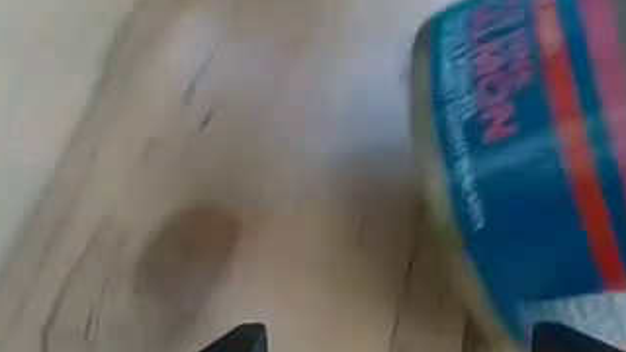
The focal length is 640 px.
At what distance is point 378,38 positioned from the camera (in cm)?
18.3

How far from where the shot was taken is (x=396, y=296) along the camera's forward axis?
0.14 meters

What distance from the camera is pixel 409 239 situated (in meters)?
0.15

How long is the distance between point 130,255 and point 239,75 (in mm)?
54

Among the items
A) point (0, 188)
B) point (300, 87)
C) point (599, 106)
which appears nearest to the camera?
point (599, 106)

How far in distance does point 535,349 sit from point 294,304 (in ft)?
0.16

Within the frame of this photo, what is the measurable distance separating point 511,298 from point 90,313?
0.245 ft

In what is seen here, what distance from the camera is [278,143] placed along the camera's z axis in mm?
149

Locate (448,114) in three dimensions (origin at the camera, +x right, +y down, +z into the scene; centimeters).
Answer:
(2.4, -1.0, 11.0)

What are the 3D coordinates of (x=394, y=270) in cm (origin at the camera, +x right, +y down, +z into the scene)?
(1.9, 2.2, 14.5)

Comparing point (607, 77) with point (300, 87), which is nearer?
point (607, 77)

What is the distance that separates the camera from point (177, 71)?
0.15 meters

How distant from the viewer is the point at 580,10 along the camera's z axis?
0.333 feet

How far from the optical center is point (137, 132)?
13.5 cm

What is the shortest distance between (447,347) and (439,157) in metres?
0.05

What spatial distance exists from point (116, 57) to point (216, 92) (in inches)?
0.88

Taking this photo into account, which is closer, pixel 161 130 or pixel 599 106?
pixel 599 106

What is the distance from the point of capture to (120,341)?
112 mm

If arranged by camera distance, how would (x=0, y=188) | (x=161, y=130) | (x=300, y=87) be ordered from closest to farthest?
(x=0, y=188) → (x=161, y=130) → (x=300, y=87)

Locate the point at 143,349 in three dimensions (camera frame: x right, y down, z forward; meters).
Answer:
(-0.030, 0.031, 0.113)

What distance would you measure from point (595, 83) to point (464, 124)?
2.2 cm

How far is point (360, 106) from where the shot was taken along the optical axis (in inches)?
6.56

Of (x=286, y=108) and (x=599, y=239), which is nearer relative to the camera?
(x=599, y=239)
